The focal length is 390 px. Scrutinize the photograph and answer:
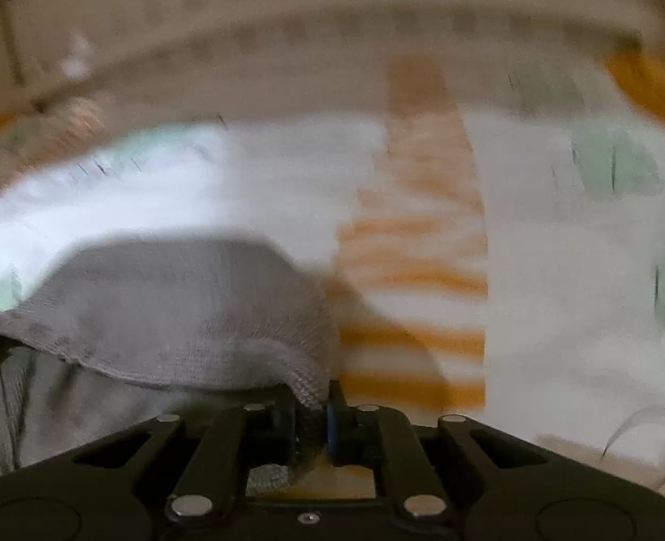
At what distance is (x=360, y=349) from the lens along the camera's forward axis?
0.188 m

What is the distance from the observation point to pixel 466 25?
0.638m

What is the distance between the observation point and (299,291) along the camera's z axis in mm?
166

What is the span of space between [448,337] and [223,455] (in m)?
0.139

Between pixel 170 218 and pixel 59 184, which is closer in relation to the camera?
pixel 170 218

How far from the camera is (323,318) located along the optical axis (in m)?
0.158

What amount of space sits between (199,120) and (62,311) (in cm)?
48.5

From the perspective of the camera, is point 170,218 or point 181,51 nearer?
point 170,218

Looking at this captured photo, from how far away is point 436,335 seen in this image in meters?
0.186

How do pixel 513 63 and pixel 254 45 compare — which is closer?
pixel 513 63

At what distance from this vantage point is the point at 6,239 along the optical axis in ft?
1.316

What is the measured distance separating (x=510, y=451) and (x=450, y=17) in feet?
2.648

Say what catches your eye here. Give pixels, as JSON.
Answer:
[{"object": "grey knit garment", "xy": [179, 300]}]

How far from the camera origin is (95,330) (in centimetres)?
17.0

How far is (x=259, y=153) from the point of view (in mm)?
408

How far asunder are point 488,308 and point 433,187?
14.0 cm

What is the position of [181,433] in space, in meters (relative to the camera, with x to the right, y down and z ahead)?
(-0.034, 0.037, 0.080)

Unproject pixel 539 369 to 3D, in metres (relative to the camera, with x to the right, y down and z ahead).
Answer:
(0.095, 0.043, 0.158)
